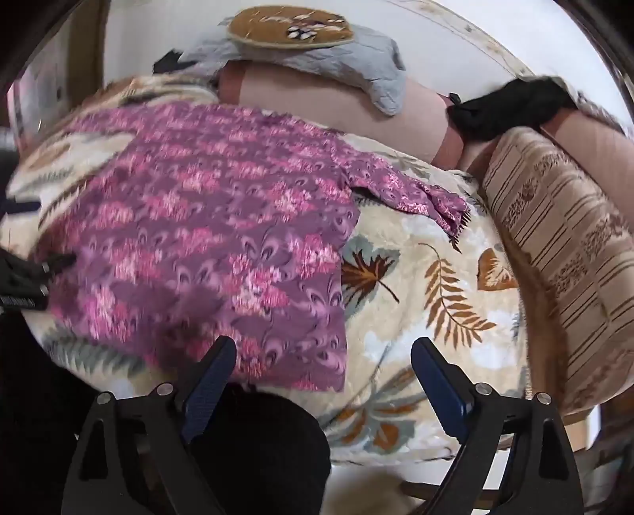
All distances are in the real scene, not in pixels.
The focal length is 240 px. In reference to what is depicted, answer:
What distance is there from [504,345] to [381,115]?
61.9 cm

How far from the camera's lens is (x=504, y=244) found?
1.598ft

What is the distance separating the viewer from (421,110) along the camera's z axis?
56.9 centimetres

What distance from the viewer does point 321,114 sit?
0.563 meters

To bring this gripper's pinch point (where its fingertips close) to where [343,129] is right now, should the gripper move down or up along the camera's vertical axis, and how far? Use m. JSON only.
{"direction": "up", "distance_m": 0.422}

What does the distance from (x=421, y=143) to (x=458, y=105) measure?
0.243 metres

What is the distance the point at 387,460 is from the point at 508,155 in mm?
775

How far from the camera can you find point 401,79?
0.510 meters

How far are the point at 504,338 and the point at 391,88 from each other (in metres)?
0.634

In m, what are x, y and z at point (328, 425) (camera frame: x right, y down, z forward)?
(0.007, 0.142, 0.191)

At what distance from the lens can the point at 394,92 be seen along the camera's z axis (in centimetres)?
50.8

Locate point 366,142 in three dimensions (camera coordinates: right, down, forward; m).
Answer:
(0.125, -0.347, 0.590)

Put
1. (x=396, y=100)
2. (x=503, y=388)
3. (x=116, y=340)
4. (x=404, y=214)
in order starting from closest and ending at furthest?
(x=116, y=340)
(x=503, y=388)
(x=404, y=214)
(x=396, y=100)

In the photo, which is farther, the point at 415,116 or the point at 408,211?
the point at 415,116

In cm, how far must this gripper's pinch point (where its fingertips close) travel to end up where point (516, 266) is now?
54.3

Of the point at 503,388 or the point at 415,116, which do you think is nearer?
the point at 503,388

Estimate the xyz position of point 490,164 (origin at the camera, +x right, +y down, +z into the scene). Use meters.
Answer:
(0.533, -0.330, 0.573)

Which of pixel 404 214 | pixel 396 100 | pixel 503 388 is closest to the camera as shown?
pixel 503 388

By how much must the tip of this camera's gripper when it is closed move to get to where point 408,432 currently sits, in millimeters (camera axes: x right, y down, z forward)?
(89, 130, 69)

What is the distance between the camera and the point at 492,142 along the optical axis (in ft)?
1.839

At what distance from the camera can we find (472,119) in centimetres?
55.2

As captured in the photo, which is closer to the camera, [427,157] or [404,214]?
[404,214]

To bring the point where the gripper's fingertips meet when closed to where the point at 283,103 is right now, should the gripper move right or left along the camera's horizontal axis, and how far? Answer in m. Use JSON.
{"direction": "left", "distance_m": 0.099}

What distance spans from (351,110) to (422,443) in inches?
27.97

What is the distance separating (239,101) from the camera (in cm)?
53.3

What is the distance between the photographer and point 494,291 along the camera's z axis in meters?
0.364

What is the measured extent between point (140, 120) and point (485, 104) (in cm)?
100.7
